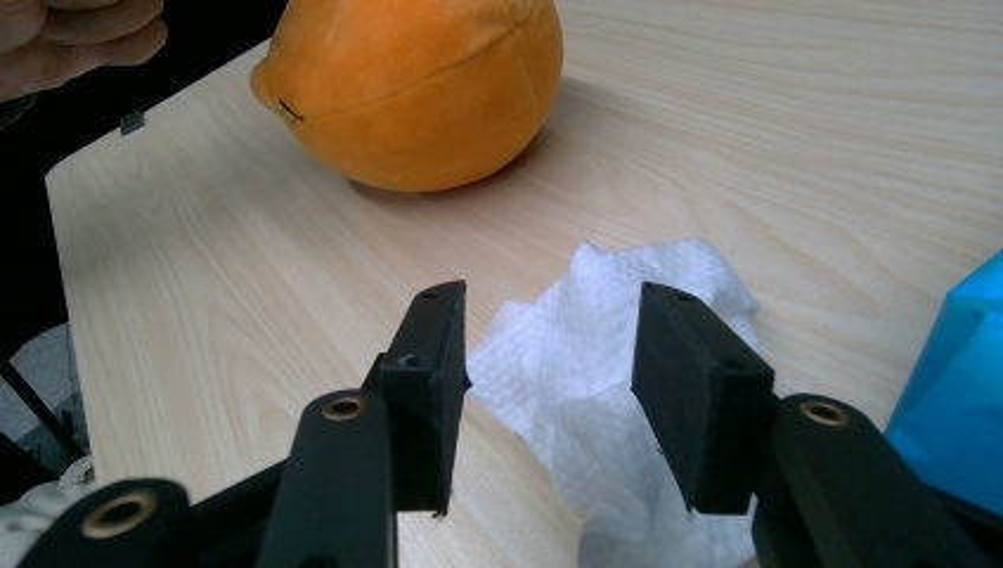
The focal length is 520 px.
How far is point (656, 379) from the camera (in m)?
0.090
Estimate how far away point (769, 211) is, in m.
0.197
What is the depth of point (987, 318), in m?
0.091
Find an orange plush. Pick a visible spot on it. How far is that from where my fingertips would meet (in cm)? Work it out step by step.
Where the fingertips would meet: pixel (541, 323), depth ≈ 11.2 cm
Orange plush: pixel (408, 84), depth ≈ 19.7 cm
Ahead = object depth - fingertip depth = 19.7 - 11.2 = 8.5 cm
Right of the fingertips ≈ -4.4 cm
Down from the fingertips ≈ -8.6 cm
Total distance = √(ahead² + right² + down²) = √(8.5² + (-4.4)² + (-8.6)²) = 12.9 cm
